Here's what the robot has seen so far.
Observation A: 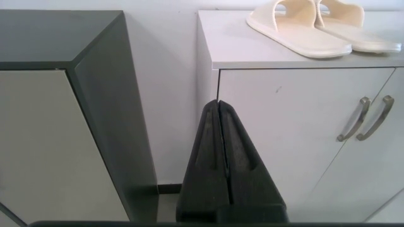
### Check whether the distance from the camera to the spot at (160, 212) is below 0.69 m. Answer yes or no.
no

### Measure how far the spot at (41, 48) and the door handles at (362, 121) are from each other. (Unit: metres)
It comes to 0.516 m.

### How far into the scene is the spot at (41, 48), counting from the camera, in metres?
Its depth is about 0.299 m.

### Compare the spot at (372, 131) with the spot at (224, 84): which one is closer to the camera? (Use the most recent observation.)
It's the spot at (224, 84).

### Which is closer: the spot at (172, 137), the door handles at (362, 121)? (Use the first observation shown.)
Looks like the door handles at (362, 121).

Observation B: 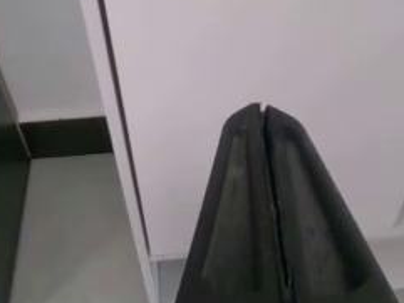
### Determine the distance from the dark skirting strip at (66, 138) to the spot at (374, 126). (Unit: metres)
Close to 0.485 m.

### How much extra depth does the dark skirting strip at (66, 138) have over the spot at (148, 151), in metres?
Depth difference is 0.357 m.

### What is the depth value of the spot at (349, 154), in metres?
The camera is 0.458 m from the spot at (349, 154).

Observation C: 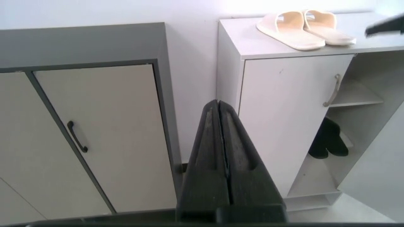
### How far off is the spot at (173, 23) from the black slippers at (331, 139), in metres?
Close to 0.704 m.

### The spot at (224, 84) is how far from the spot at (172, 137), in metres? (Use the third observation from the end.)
They're about 0.464 m apart.

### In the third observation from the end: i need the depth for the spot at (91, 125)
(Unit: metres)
That's 0.327 m.

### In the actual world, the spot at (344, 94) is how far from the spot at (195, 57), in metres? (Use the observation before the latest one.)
About 0.119 m apart.

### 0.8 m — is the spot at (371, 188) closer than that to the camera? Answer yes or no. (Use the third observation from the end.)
yes

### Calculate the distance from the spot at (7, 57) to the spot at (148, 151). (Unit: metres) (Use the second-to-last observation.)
Looks like 0.344 m.

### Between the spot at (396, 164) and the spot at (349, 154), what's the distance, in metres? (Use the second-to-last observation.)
The distance is about 0.049 m.

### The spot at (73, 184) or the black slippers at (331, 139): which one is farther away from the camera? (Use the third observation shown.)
The black slippers at (331, 139) is more distant.

